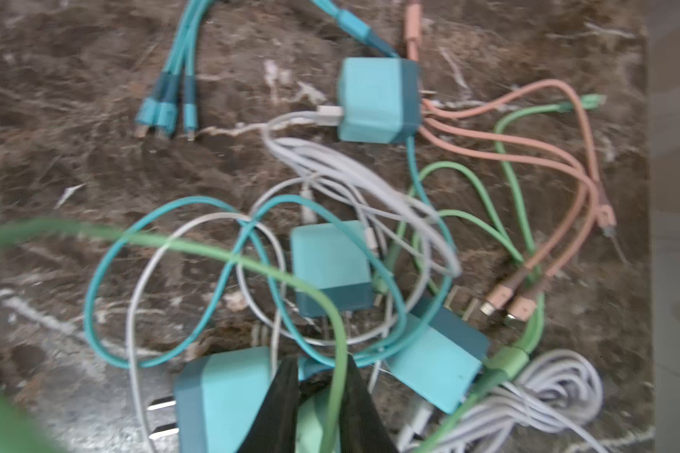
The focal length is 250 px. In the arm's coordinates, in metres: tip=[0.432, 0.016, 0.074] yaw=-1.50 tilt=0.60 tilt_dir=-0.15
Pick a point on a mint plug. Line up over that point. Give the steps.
Mint plug: pixel (313, 427)
Where the gripper would land: (303, 326)
Error right in the image ≈ 0.003 m
Error up in the image ≈ -0.040 m
Image right, in the arm's axes = (cos(yaw), sin(yaw)) = (cos(-1.50), sin(-1.50)) = (0.071, -0.997)
Image up, in the arm's axes = (-sin(yaw), cos(yaw)) = (0.997, 0.071)
Move = error right · image right + error up · image up = 0.003 · (0.071, -0.997) + (-0.040) · (0.997, 0.071) = (-0.040, -0.006) m
Target = tip + move = (0.432, 0.016) + (-0.040, -0.006) = (0.392, 0.010) m
Length of the move = √((-0.040)² + (-0.006)²) = 0.040 m
Lined up to begin with (within 0.02 m)? 0.040 ≥ 0.02, so no
